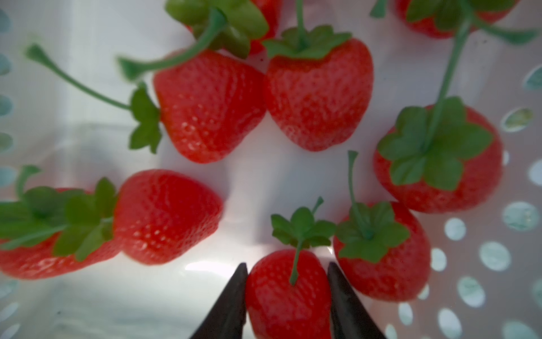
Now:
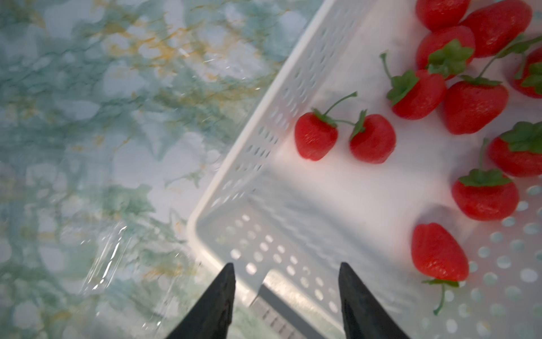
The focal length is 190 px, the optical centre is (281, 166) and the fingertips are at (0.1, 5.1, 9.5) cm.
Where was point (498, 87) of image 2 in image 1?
[345, 50]
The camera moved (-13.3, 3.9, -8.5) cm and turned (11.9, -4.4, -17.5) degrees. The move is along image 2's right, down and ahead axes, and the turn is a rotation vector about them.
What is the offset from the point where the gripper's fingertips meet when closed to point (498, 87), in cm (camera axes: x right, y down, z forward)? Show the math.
Same point in image 1: (345, 50)
Lens distortion: small
Without the rotation = (345, 50) rotated by (-11.9, 4.4, 17.5) degrees = (380, 120)
Disparity in x = 380 - 498 = -118 px
Pixels from centre = 380 - 281 = 99 px
Depth = (focal length * move right - pixels from centre * move ahead) / disparity = (190 * (-13.3) - 99 * (-8.5)) / (-118) = (-2527 - (-841.5)) / (-118) = -1685.5 / (-118) = 14.3 cm
Right of the camera ≈ 16.5 cm
Down from the camera ≈ -5.5 cm
From the fingertips = (right, down, depth) - fingertips = (16.5, -5.5, 14.3) - (0.1, 5.1, 9.5) = (16.4, -10.6, 4.8) cm
Between the fingers? no
